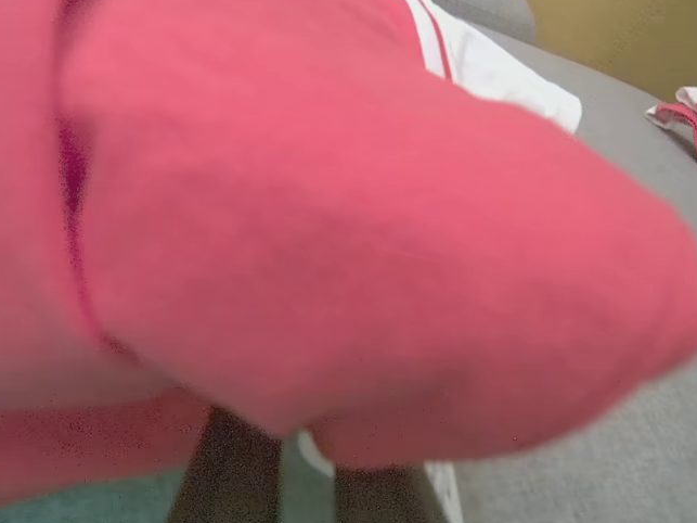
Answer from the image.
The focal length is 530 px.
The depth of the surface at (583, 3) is 635 millimetres.
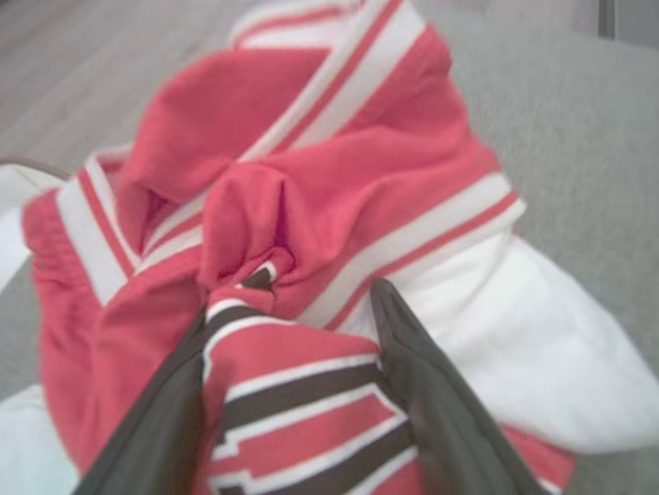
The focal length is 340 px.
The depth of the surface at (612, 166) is 186 millimetres.
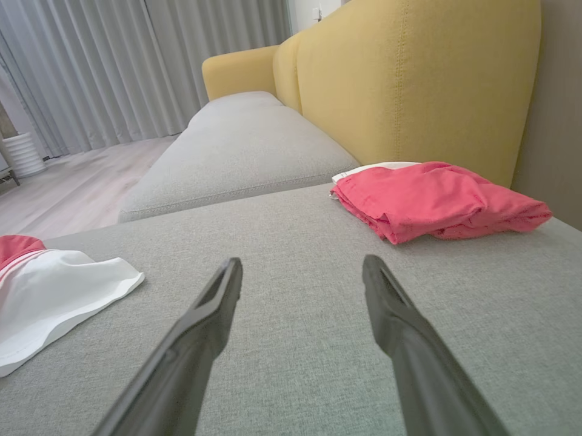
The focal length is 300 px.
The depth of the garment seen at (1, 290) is 240 millimetres.
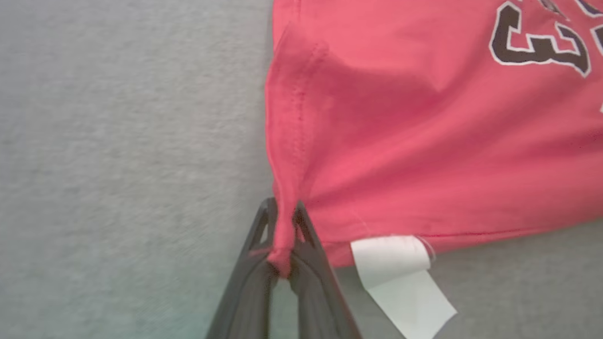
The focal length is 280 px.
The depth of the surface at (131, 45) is 155 millimetres.
